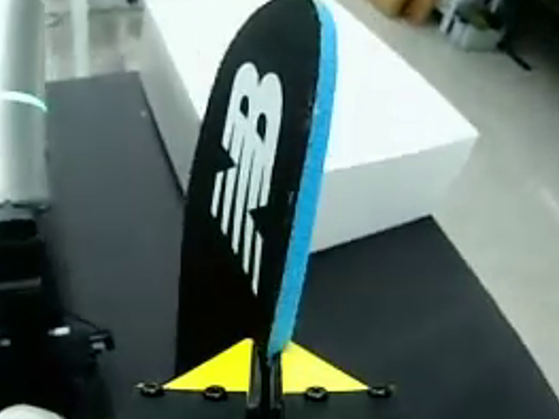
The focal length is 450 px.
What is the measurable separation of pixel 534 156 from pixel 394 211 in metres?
2.185

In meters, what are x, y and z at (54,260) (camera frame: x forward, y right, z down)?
(0.433, -0.237, 0.056)

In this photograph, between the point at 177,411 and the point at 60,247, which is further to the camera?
the point at 60,247

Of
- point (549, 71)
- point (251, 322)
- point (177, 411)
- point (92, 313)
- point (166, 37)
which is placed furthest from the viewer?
point (549, 71)

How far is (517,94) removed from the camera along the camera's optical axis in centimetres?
272.4

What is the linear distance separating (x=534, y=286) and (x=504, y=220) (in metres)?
0.351

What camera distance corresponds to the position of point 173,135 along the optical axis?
51.2 centimetres

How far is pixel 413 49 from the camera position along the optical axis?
9.137 ft

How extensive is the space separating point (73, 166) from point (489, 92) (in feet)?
9.065

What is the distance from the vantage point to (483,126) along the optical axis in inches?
91.54

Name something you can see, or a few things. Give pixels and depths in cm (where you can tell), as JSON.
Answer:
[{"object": "insole", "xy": [253, 171]}, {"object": "white shoebox", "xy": [404, 132], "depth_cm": 45.2}]

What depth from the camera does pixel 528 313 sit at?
151.9 cm

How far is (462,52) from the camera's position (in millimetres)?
2951

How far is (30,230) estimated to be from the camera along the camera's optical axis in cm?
28.7

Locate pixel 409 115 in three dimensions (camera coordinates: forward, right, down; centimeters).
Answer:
(47.8, 14.4, -10.2)

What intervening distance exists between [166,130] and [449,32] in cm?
319.2

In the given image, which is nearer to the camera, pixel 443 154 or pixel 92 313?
pixel 92 313

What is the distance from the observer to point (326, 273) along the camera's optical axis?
0.496m
